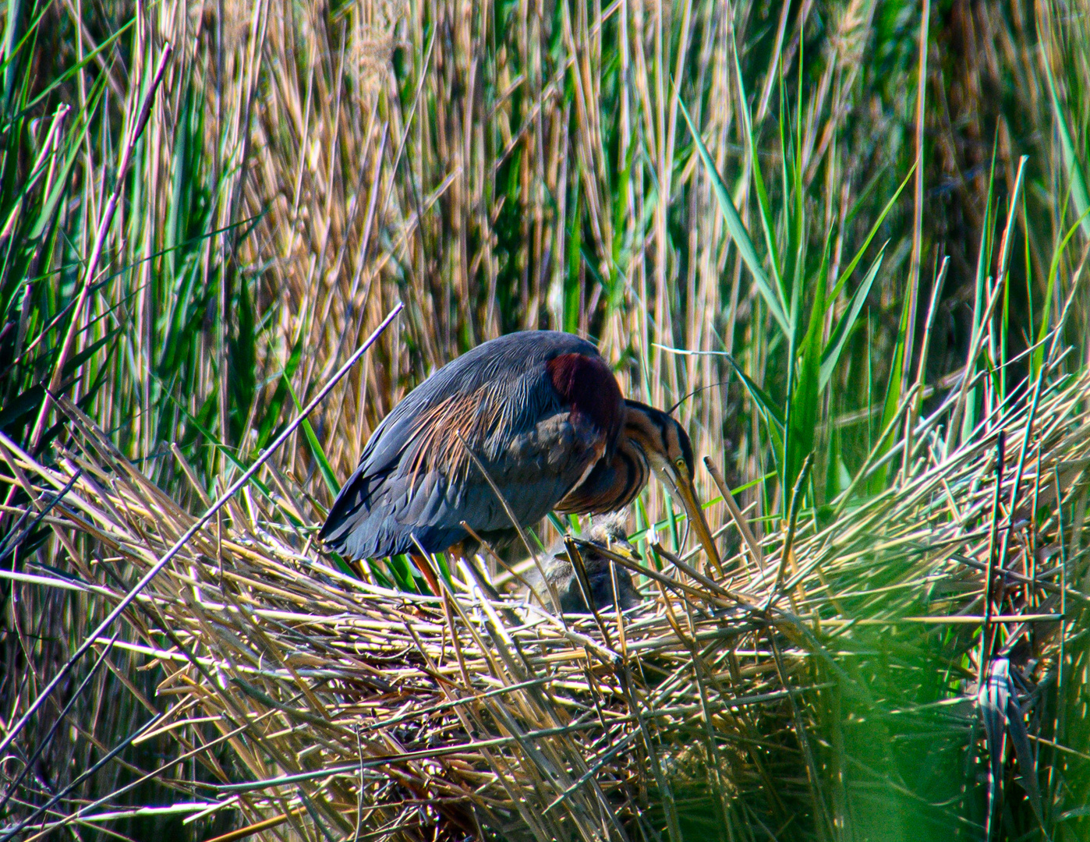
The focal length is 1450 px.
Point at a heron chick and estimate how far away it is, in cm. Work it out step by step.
Location: (594, 569)
Edges: (541, 600), (631, 545)
Size in pixels = √((631 − 541)² + (600 − 545)²) = 105 px
Physical size ≈ 11.0 cm
Depth = focal length × physical size / size in pixels = 1450 × 11.0 / 105 = 151.9 cm
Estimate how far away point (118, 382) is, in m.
1.530
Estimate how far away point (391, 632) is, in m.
1.299
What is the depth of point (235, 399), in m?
1.600
